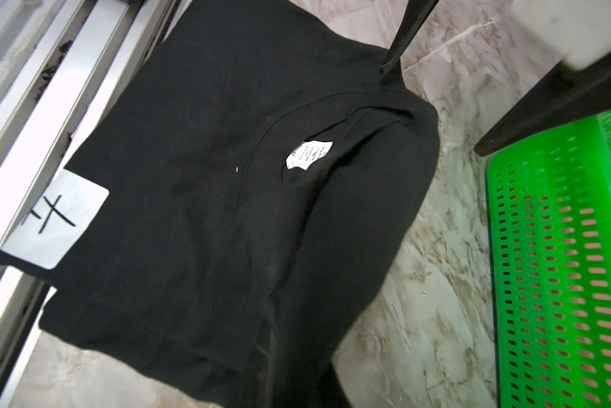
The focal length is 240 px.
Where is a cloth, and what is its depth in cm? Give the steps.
Location: (223, 241)
Edge pixels: (154, 338), (319, 21)
Span in the image = sqrt((319 - 154)^2 + (338 - 21)^2) = 357 px
True span ≈ 27.3 cm
Distance from the camera = focal length * true span / span in the image = 240 * 27.3 / 357 = 18.4 cm
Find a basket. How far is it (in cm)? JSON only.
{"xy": [561, 176], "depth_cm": 18.2}
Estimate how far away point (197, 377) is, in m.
0.145
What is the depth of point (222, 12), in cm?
20.4
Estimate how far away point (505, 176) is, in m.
0.227
